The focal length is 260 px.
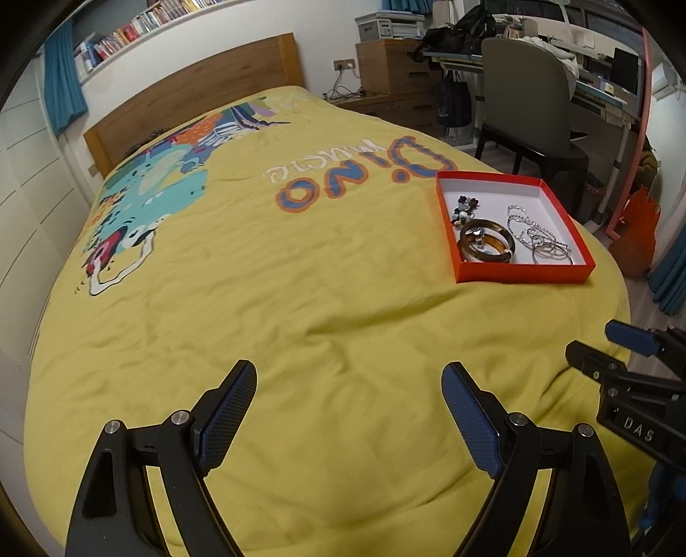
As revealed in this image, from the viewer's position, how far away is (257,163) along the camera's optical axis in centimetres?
60.9

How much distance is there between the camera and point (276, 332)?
0.28 meters

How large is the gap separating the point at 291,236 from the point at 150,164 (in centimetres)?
125.1

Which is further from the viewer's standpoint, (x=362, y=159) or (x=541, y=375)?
(x=362, y=159)

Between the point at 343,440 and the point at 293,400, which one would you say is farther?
the point at 293,400

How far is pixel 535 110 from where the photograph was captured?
0.60 metres

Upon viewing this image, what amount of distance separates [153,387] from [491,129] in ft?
4.36

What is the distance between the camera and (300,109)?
40.37 inches

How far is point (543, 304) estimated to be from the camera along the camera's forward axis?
0.25 meters

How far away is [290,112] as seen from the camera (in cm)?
101.7

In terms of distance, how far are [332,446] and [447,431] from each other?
0.10 m

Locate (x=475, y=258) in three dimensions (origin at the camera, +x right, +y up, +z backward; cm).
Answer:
(15.5, 4.1, -29.6)

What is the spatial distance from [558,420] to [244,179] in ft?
2.31

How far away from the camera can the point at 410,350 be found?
237mm

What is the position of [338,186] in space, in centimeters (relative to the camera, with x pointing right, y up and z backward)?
(-1.8, 19.0, -44.9)

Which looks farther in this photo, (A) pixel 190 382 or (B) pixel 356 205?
(B) pixel 356 205

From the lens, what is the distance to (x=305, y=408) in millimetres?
220

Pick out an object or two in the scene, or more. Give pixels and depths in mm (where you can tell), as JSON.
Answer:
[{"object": "yellow bedspread", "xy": [300, 279], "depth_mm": 319}, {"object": "beaded charm", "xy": [465, 209], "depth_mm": 361}, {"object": "orange bag", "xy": [635, 240]}, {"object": "grey chair", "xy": [528, 107], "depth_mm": 619}, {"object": "cluttered desk", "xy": [600, 86]}, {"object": "wooden headboard", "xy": [193, 99], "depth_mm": 1131}]
